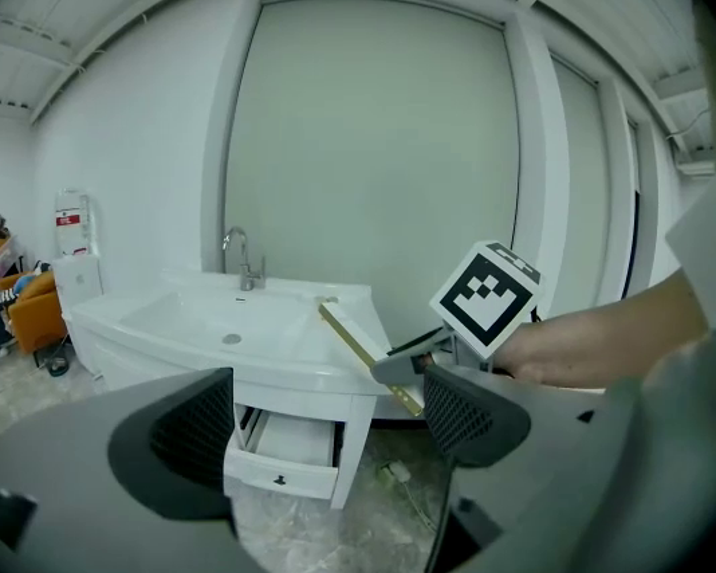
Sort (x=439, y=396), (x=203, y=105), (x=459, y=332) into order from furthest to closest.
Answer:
1. (x=203, y=105)
2. (x=459, y=332)
3. (x=439, y=396)

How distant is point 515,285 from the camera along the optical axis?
0.409 feet

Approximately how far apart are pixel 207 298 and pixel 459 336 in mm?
865

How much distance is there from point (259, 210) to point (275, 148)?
0.310 metres

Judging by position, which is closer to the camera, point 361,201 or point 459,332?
point 459,332

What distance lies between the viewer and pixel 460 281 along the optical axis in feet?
0.488

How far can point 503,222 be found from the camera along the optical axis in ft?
3.010

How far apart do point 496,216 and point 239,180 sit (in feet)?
4.318

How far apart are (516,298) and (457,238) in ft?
3.050

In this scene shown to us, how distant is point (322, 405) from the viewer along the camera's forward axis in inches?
15.41

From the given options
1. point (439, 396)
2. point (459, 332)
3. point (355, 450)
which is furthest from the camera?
point (355, 450)

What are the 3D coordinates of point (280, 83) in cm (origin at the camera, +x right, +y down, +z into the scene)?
(-36.4, -100.1, 67.5)

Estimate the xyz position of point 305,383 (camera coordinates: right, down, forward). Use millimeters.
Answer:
(-98, 187, 363)

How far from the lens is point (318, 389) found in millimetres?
369

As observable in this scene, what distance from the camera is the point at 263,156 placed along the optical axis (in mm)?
786

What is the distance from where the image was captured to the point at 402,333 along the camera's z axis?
3.497 feet

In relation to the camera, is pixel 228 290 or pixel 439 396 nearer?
pixel 439 396

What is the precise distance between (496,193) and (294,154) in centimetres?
102.5

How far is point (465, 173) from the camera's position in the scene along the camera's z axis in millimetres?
844

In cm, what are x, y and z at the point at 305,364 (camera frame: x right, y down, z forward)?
(-10.0, 15.1, 37.1)

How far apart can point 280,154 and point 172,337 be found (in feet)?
2.954

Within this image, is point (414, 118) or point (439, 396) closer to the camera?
point (439, 396)

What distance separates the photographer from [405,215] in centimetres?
89.5
